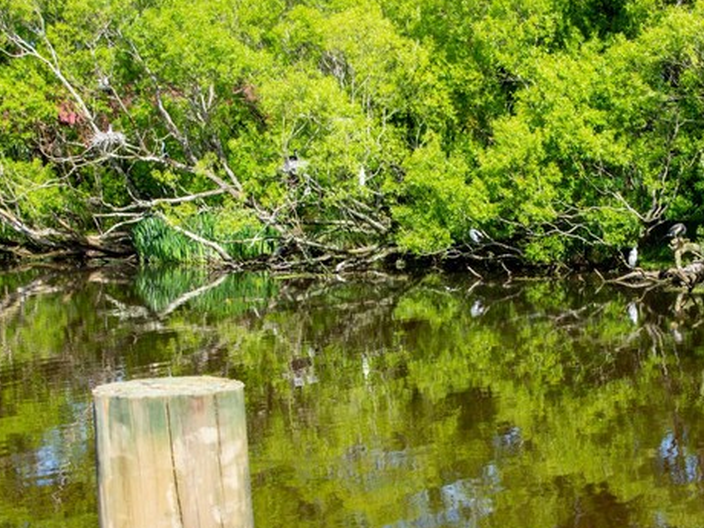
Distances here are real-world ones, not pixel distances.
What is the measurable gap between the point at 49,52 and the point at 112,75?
2.10 meters

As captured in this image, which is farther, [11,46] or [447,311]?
[11,46]

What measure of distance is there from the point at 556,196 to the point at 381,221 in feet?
16.1

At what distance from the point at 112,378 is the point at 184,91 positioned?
16938mm

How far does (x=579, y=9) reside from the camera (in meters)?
31.2

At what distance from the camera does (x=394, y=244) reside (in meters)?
31.9

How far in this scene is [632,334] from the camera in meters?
20.1

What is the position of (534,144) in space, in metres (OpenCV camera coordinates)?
(3.63, -2.35, 28.15)

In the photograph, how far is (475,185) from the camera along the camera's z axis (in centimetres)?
2911

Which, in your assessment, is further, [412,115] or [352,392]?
[412,115]

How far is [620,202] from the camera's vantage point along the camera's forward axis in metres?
27.9

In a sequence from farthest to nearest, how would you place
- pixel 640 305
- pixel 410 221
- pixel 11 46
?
pixel 11 46 > pixel 410 221 > pixel 640 305

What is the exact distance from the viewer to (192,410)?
3.71 meters

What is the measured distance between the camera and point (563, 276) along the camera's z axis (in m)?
30.2

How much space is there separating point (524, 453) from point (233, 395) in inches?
343

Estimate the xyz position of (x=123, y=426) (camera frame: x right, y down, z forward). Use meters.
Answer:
(-0.59, 0.42, 3.70)

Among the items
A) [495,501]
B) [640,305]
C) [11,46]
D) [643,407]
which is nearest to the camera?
[495,501]

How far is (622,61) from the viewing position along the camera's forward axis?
28.3 metres

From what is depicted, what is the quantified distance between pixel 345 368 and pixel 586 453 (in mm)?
6068

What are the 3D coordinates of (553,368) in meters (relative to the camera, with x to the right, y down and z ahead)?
(2.44, 1.26, 17.02)

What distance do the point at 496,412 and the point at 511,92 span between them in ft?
60.4

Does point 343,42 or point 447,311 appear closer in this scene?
point 447,311

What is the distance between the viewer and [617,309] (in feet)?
76.9
